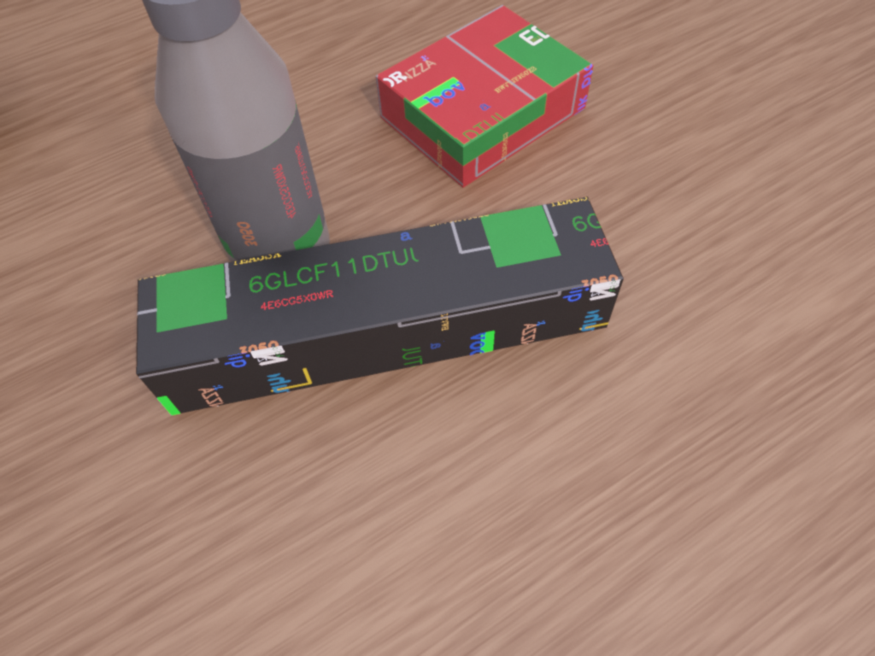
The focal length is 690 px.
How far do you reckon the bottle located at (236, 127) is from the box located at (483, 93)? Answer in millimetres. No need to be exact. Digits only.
147

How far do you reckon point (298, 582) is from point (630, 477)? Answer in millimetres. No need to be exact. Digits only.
133

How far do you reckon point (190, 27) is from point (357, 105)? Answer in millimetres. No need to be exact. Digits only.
174

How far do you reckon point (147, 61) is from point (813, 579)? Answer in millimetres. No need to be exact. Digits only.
432

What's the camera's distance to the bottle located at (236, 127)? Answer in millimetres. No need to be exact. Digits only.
247

